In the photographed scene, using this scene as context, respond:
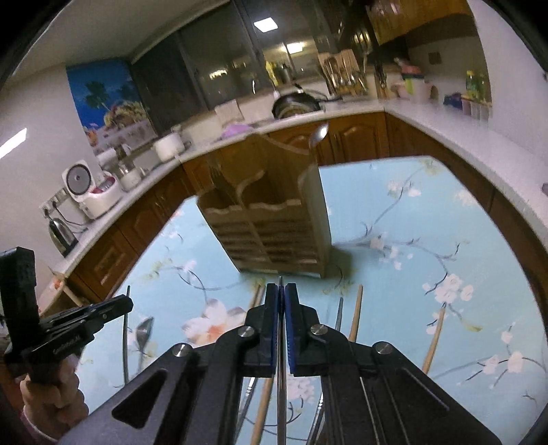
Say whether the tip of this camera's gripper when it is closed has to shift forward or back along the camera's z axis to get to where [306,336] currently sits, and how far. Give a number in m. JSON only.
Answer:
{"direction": "back", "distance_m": 0.058}

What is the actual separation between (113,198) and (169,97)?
1387 millimetres

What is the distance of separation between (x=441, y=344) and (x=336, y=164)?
1.206m

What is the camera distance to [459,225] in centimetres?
24.1

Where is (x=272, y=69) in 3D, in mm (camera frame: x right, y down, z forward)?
(-47, -1288, 1266)

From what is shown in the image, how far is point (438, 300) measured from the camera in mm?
179

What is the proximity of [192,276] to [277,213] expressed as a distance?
0.221 meters

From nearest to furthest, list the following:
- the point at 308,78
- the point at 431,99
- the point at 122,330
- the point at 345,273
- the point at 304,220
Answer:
the point at 304,220, the point at 345,273, the point at 122,330, the point at 431,99, the point at 308,78

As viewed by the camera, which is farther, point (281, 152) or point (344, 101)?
point (344, 101)

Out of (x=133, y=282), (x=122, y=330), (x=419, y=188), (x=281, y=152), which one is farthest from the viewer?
(x=133, y=282)

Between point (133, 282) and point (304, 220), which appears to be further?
point (133, 282)

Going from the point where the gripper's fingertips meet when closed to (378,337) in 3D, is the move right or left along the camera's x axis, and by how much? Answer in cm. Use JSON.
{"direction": "right", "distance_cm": 10.1}

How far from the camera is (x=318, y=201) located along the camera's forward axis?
23.4cm

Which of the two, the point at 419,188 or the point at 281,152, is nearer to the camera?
the point at 281,152

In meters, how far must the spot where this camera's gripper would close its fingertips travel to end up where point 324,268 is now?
0.148

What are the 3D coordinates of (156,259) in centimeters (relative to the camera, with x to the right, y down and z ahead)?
(-28.7, 5.7, 43.8)

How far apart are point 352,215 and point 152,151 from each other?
1.984 meters

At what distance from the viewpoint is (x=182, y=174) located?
140.5 centimetres

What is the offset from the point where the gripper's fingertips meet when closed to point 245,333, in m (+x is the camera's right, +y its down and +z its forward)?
(-0.013, 0.000, -0.057)

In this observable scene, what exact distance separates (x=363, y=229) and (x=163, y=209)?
4.174 ft

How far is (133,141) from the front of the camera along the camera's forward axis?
5.167 ft

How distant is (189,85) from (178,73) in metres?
0.213

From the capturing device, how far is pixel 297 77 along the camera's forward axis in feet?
4.531

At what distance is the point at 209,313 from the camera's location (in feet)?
0.904

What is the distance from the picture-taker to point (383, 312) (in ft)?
0.658

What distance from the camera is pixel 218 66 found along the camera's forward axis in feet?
4.698

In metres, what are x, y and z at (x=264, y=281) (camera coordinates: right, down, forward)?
(-0.019, 0.066, 0.294)
